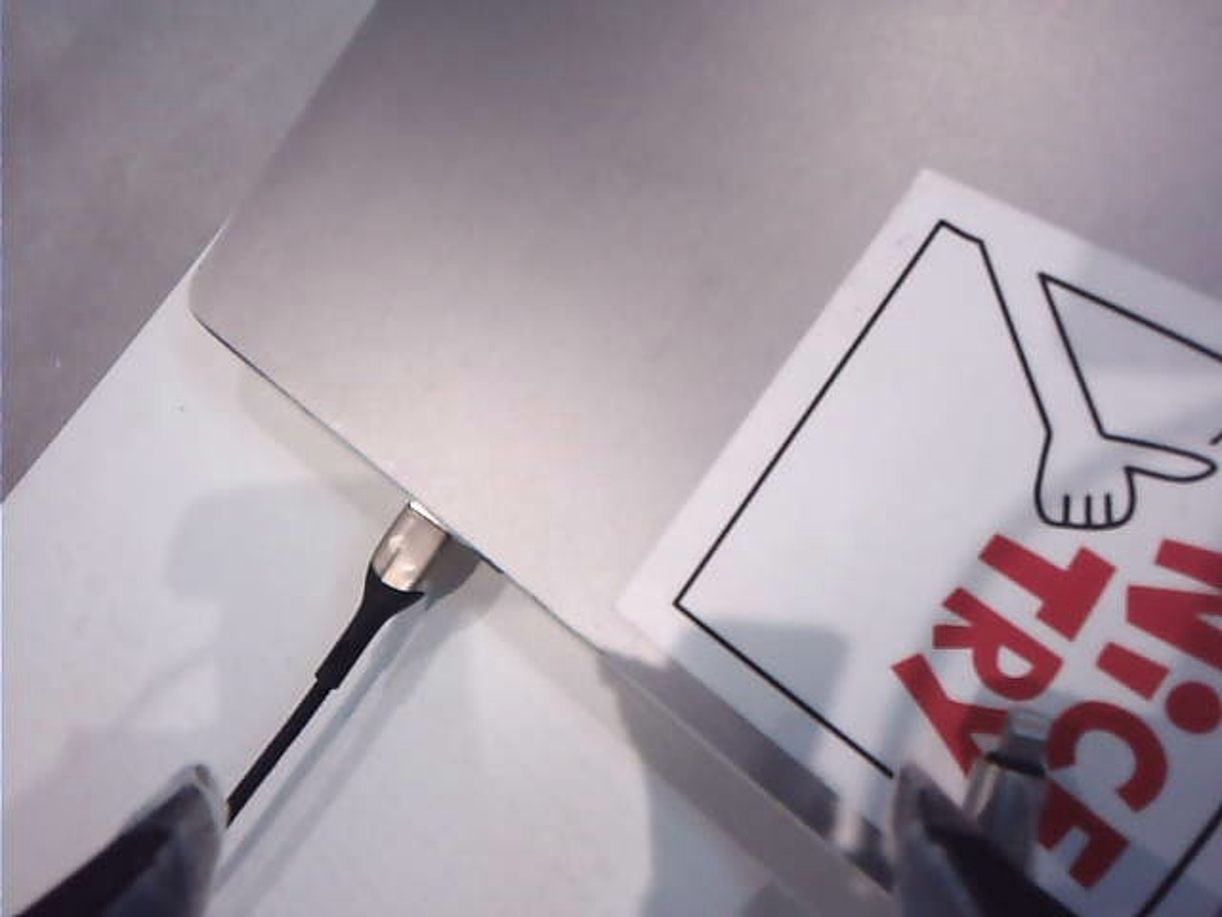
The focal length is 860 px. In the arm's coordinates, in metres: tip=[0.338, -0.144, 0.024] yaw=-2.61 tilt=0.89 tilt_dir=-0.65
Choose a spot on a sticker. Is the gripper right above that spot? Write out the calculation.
Sticker: at (917, 535)
Spot straight below the gripper: (734, 779)
Offset right in the picture ≈ 0.036 m
Offset up in the picture ≈ 0.038 m
Picture right, in the arm's axes = (cos(yaw), sin(yaw)) = (cos(-2.61), sin(-2.61)) = (-0.862, -0.507)
Picture up, in the arm's axes = (-sin(yaw), cos(yaw)) = (0.507, -0.862)
Move = offset right * picture right + offset up * picture up = 0.036 * (-0.862, -0.507) + 0.038 * (0.507, -0.862) = (-0.012, -0.051) m
Goal = tip + move = (0.338, -0.144) + (-0.012, -0.051) = (0.326, -0.195) m
Length of the move = sqrt((-0.012)^2 + (-0.051)^2) = 0.052 m
Lined up (within 0.02 m)? 0.052 >= 0.02, so no
